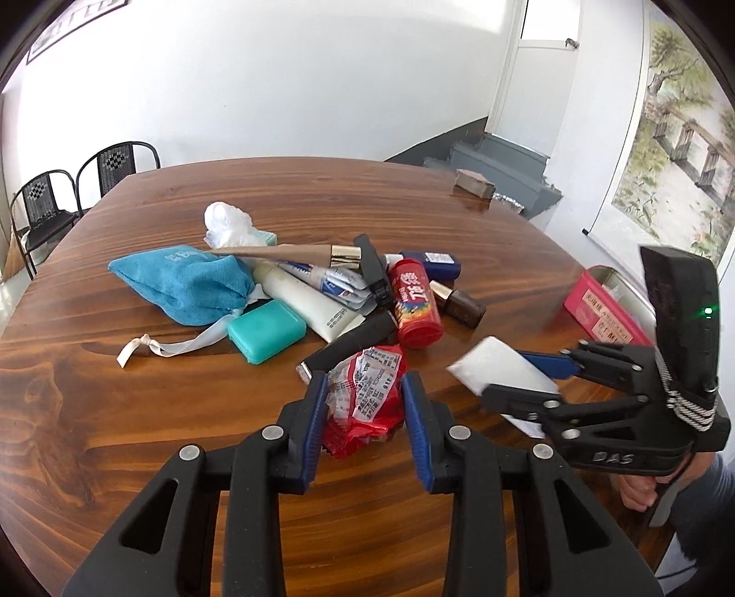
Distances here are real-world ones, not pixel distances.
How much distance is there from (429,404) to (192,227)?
35.3cm

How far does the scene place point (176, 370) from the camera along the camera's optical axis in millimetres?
164

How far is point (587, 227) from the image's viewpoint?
1081 mm

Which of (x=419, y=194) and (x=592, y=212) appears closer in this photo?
(x=419, y=194)

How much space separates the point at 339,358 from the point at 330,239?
0.19 meters

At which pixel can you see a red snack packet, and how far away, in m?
[368,391], 0.107 m

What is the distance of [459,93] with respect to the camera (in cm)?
152.8

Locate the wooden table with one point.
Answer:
(138, 413)

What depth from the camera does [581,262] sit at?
1.15 metres

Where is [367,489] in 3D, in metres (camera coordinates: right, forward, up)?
(0.002, 0.134, -0.103)

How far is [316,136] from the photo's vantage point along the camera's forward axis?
1.57m

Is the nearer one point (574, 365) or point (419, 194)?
point (574, 365)

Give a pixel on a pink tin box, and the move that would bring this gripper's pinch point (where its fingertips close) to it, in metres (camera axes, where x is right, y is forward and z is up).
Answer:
(602, 308), offset (0.305, 0.133, 0.032)

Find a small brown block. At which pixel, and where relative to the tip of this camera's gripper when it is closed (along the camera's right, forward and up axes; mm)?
(474,184), offset (288, 509, 349)

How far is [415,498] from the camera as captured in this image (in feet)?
0.43

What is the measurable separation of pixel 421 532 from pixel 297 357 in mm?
142

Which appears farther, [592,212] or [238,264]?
[592,212]

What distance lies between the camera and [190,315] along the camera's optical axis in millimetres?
178

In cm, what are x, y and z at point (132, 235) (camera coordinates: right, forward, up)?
(-31.1, 27.7, 9.6)

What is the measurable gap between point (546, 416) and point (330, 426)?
0.360 ft

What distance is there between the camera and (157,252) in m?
0.18
